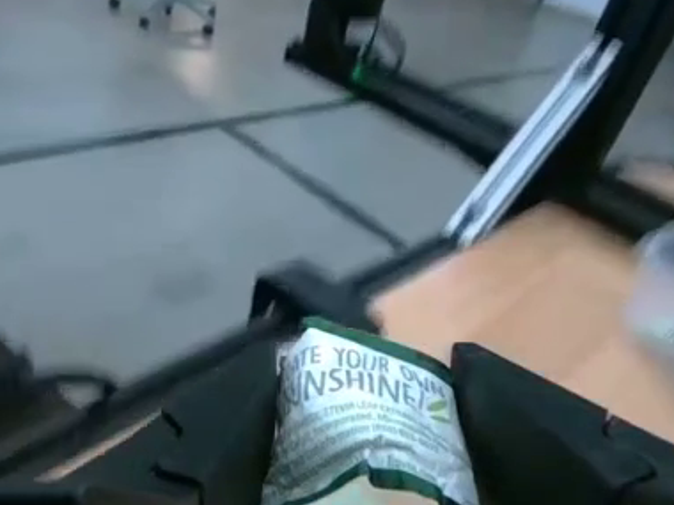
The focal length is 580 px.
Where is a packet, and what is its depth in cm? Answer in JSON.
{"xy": [368, 429], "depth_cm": 8.8}
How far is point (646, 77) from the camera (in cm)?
36.7
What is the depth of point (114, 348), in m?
1.229
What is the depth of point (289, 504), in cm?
8.8
